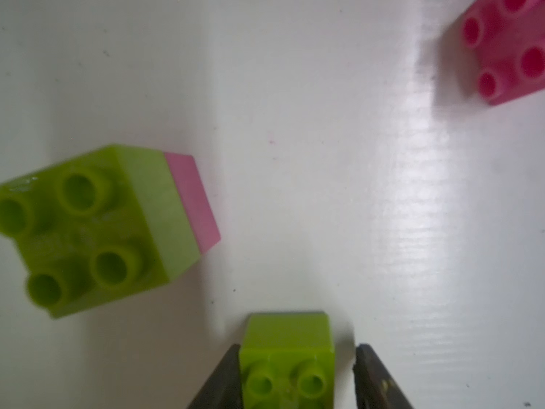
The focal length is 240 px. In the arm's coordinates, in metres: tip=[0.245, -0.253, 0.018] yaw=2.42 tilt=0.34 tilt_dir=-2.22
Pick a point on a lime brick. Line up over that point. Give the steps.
Lime brick: pixel (288, 378)
Going straight down, the gripper lands at: (301, 356)
Offset right in the picture: about -0.005 m
Offset up in the picture: about 0.002 m
Picture right, in the arm's axes = (cos(yaw), sin(yaw)) = (cos(2.42), sin(2.42)) = (-0.751, 0.661)
Picture up, in the arm's axes = (-sin(yaw), cos(yaw)) = (-0.661, -0.751)
Move = offset right * picture right + offset up * picture up = -0.005 * (-0.751, 0.661) + 0.002 * (-0.661, -0.751) = (0.002, -0.005) m
Target = tip + move = (0.245, -0.253) + (0.002, -0.005) = (0.247, -0.258) m
Length of the move = sqrt(0.002^2 + (-0.005)^2) = 0.005 m
Lined up before the move (within 0.02 m)? 0.005 < 0.02, so yes
